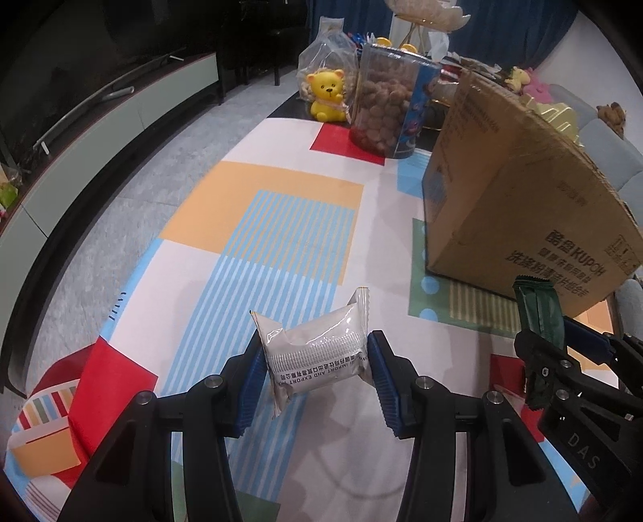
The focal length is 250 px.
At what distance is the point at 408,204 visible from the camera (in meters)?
0.248

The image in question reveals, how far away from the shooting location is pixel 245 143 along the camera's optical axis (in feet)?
0.953

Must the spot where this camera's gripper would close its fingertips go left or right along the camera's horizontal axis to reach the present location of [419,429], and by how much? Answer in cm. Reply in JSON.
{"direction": "right", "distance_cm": 3.1}

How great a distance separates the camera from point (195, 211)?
223mm

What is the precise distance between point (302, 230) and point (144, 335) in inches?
6.48

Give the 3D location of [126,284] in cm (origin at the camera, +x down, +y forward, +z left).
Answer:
(1.1, 17.7, 17.7)

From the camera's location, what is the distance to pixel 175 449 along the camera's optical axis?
117mm

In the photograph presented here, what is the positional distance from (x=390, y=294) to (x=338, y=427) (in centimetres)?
10.8

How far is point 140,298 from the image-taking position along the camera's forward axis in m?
0.171

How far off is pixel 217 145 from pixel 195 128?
1.030 feet

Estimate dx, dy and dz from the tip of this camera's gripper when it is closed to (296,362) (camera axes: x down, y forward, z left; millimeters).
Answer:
(1, -37, 8)

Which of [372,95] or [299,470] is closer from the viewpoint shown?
[299,470]

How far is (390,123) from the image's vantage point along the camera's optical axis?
0.824ft

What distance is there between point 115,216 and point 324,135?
37.41 inches

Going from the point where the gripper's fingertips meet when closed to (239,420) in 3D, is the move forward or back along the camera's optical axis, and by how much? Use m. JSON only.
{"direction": "back", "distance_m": 0.067}

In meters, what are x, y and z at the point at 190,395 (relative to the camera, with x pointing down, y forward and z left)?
(0.039, 0.065, 0.041)

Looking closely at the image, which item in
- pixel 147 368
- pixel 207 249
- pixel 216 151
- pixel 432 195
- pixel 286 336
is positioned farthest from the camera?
pixel 216 151

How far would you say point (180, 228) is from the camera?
211mm

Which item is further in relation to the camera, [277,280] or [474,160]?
[277,280]

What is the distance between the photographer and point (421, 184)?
270 mm

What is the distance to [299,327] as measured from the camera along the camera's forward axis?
0.342 feet

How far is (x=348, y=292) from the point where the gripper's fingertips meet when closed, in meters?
0.067

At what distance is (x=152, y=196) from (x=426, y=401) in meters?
1.082

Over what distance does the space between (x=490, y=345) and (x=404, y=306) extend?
0.302ft

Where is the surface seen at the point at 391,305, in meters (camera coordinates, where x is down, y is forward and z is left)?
(0.025, 0.187, -0.057)

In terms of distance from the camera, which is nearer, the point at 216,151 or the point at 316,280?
the point at 316,280

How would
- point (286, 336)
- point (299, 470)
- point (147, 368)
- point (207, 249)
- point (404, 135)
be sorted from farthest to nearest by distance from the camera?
point (404, 135)
point (207, 249)
point (147, 368)
point (299, 470)
point (286, 336)
